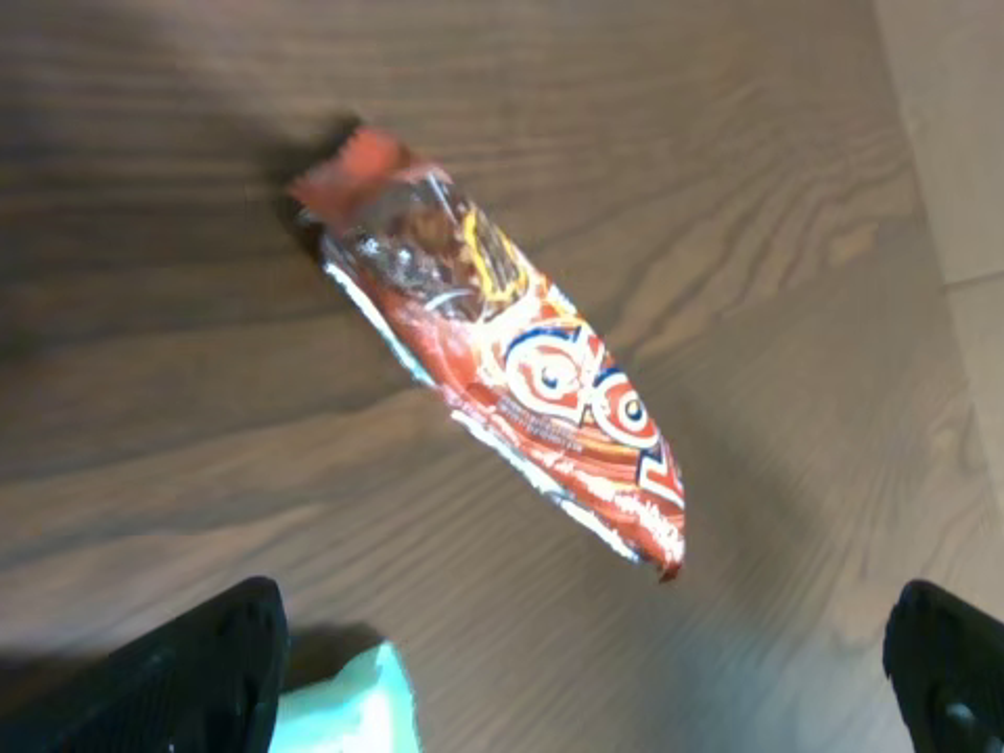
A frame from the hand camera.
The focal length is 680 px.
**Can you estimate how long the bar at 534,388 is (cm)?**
roughly 16.5 centimeters

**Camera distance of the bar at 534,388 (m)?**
roughly 0.200 meters

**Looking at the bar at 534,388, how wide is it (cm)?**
roughly 4.7 centimeters

